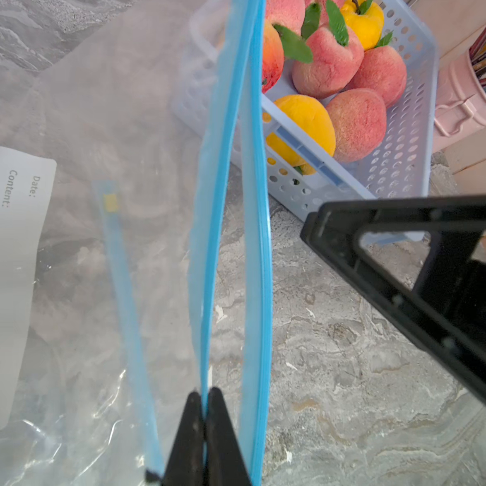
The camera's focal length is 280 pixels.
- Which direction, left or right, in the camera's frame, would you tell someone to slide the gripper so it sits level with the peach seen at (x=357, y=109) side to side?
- right
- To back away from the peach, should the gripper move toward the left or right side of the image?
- left
